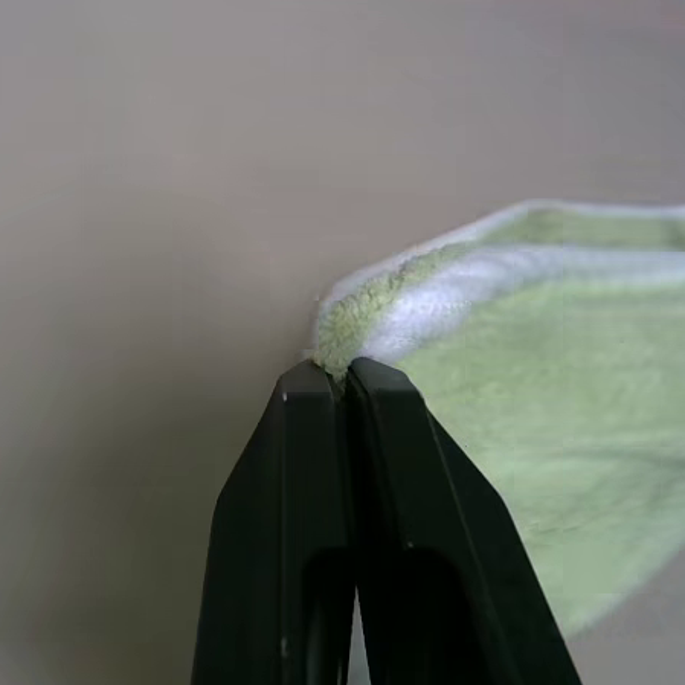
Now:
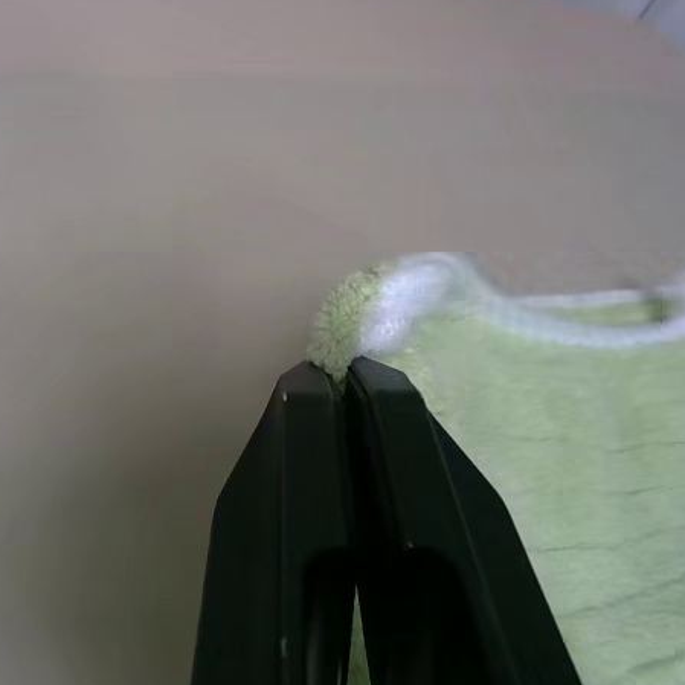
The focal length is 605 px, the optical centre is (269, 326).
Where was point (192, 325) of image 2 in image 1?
[207, 130]
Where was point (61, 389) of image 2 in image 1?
[93, 159]
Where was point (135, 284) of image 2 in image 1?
[156, 95]
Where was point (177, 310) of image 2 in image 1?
[194, 118]
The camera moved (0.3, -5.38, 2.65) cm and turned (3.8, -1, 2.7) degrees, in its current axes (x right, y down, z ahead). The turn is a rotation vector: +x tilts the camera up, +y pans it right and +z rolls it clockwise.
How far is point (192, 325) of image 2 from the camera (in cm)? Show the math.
In image 1: (207, 130)
Lens distortion: small
Without the rotation = (207, 130) rotated by (-3.8, 1, -2.7) degrees = (211, 177)
Disparity in y = 177 − 325 = -148 px
Pixels from centre = 177 − 326 = -149 px
Depth = (focal length × move down − pixels from centre × move ahead) ÷ disparity = (605 × (-5.38) − (-149) × 2.65) ÷ (-148) = (-3254.9 − (-394.85)) ÷ (-148) = -2860.05 ÷ (-148) = 19.3 cm
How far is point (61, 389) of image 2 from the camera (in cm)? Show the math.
In image 1: (93, 159)
Lens distortion: small
Without the rotation = (93, 159) rotated by (-3.8, 1, -2.7) degrees = (100, 210)
Disparity in y = 210 − 389 = -179 px
Pixels from centre = 210 − 326 = -116 px
Depth = (focal length × move down − pixels from centre × move ahead) ÷ disparity = (605 × (-5.38) − (-116) × 2.65) ÷ (-179) = (-3254.9 − (-307.4)) ÷ (-179) = -2947.5 ÷ (-179) = 16.5 cm
